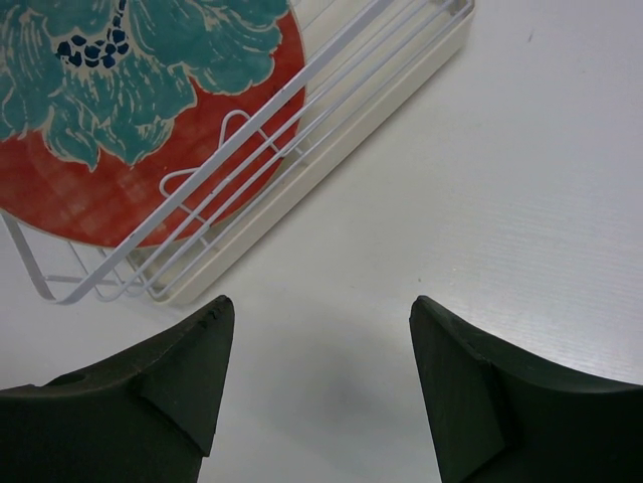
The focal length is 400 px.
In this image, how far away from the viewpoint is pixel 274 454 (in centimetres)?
31.7

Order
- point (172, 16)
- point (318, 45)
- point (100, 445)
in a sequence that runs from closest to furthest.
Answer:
point (100, 445)
point (172, 16)
point (318, 45)

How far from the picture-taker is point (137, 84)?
0.243 meters

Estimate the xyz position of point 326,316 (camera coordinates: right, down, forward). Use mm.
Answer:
(0, 61, 336)

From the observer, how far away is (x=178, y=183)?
0.935 ft

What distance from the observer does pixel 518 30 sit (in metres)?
0.360

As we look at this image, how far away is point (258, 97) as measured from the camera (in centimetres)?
29.3

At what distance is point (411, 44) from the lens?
0.358 meters

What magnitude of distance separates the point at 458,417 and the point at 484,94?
0.330m

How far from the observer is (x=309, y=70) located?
0.236 m

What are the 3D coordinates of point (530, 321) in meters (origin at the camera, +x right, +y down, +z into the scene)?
(0.153, 0.058, 0.294)

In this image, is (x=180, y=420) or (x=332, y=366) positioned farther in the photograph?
(x=332, y=366)

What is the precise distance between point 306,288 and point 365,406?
0.107 meters

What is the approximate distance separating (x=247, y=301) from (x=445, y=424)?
0.271 metres

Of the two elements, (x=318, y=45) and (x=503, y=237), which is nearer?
(x=503, y=237)

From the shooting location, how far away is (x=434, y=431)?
0.117 m

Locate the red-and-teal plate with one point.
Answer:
(131, 121)

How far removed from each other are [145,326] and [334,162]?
239mm
